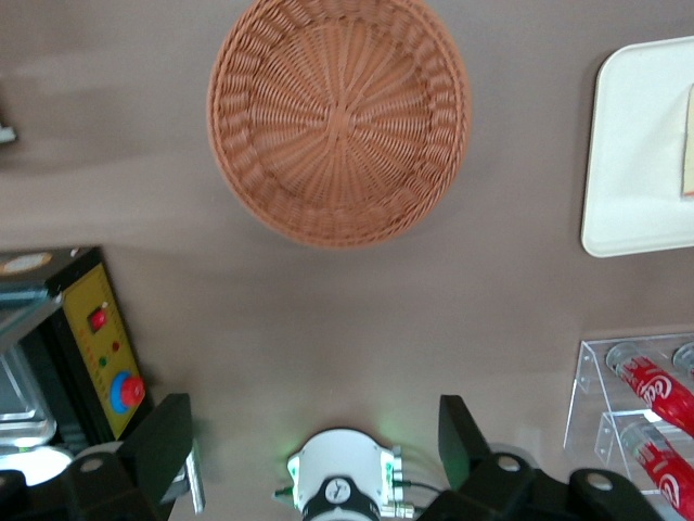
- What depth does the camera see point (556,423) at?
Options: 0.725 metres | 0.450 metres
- 0.725 metres
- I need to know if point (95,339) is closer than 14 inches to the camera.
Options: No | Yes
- No
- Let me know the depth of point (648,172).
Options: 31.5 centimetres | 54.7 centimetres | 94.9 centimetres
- 54.7 centimetres
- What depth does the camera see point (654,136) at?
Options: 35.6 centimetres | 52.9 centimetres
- 52.9 centimetres
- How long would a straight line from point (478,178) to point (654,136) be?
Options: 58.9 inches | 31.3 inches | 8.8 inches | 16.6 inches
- 8.8 inches
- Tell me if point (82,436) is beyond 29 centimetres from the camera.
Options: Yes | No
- Yes
